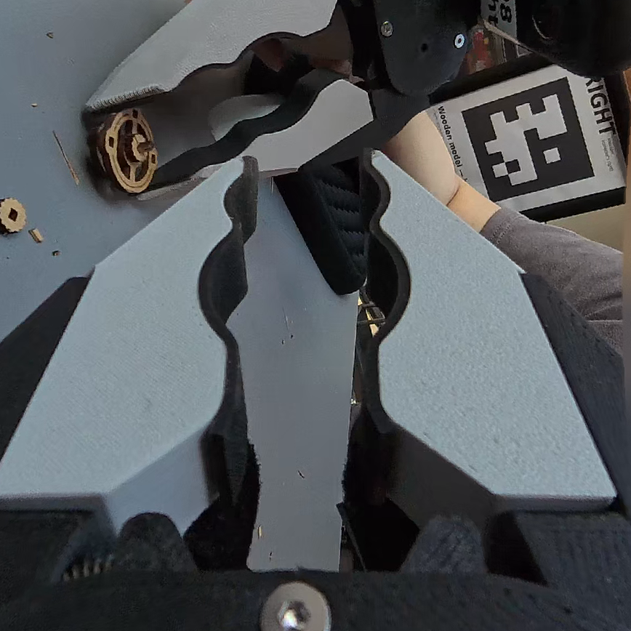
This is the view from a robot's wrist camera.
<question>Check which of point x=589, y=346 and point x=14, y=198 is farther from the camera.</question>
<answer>point x=14, y=198</answer>
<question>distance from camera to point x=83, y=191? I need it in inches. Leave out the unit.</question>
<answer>7.3</answer>
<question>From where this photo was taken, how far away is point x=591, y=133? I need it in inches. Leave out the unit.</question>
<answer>31.4</answer>
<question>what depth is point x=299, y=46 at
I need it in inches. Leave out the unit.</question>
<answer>9.5</answer>
